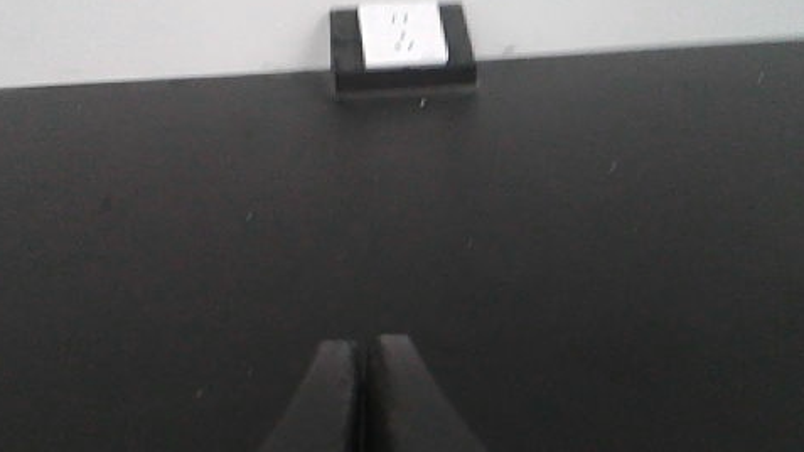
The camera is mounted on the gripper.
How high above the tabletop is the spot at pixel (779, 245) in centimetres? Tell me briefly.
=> Its height is 0.0 cm.
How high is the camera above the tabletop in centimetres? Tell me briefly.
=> The camera is at 29.2 cm.
